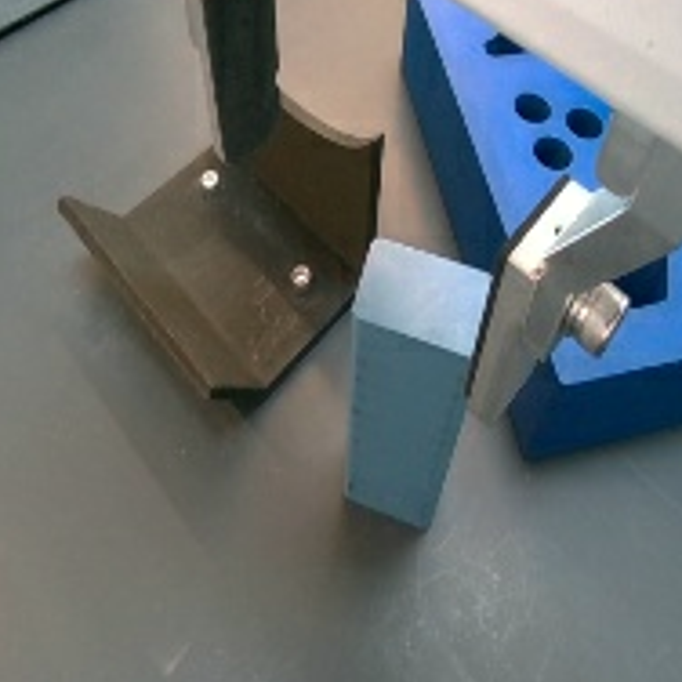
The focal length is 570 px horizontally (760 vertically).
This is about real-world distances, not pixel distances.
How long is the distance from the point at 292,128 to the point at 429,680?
0.648 ft

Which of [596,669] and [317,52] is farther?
[317,52]

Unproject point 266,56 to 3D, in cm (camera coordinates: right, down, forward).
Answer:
(-2.2, -6.3, 16.8)

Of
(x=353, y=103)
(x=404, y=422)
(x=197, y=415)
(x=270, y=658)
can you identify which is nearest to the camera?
(x=404, y=422)

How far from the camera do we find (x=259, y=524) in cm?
24.5

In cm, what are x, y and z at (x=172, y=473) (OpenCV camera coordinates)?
(-7.7, 4.5, 25.4)

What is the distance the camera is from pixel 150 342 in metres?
0.28

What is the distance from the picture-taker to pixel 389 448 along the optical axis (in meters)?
0.21

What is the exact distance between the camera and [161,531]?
0.24m

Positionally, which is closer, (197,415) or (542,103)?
(197,415)

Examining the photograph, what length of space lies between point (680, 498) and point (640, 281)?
7.6 centimetres

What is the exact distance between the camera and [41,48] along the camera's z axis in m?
0.39

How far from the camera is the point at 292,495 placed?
0.25m

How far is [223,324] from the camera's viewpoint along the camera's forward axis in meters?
0.28

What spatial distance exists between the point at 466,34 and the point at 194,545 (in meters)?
0.25

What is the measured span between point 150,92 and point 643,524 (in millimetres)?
339

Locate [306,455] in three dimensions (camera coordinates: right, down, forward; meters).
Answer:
(-0.016, 0.040, 0.260)

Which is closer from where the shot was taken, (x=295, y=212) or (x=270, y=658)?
(x=270, y=658)

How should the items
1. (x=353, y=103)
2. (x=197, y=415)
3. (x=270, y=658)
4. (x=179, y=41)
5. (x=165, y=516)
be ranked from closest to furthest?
(x=270, y=658) → (x=165, y=516) → (x=197, y=415) → (x=353, y=103) → (x=179, y=41)

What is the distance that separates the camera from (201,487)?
0.25 meters

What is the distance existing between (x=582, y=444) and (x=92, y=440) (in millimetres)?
227

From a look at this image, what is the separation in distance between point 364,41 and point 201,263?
18.6 centimetres

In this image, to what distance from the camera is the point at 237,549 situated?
0.787ft
